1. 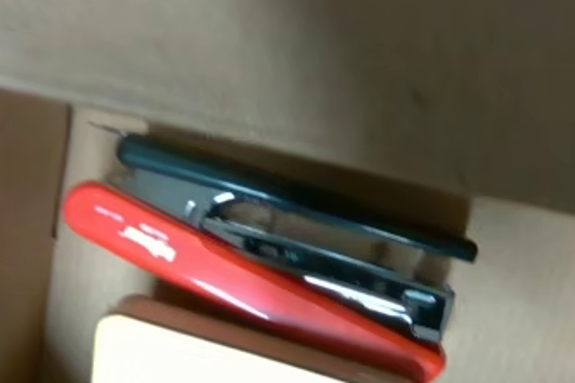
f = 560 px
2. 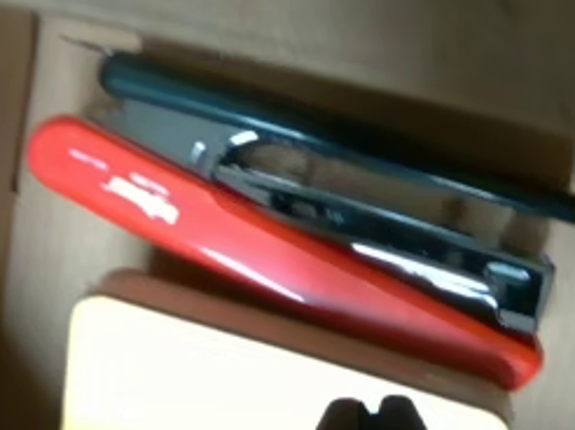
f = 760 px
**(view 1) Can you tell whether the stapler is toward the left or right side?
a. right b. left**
b. left

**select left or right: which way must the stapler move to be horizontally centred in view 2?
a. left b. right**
b. right

